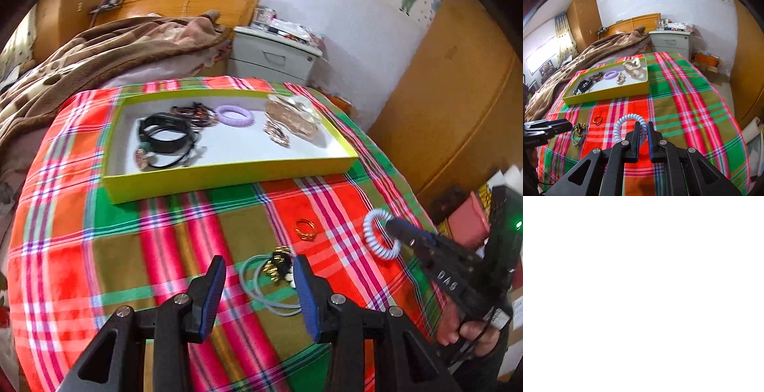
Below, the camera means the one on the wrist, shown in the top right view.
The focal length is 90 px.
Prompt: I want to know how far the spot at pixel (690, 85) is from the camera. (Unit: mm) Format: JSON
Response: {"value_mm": 200}

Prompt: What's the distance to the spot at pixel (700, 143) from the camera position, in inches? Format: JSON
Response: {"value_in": 4.4}

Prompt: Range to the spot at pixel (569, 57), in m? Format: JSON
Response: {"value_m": 1.608}

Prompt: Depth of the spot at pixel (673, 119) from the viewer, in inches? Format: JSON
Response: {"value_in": 6.0}

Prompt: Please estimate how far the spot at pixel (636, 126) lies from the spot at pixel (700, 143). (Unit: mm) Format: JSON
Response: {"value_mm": 102}

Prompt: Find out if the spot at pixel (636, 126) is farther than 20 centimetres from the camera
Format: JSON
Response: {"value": false}

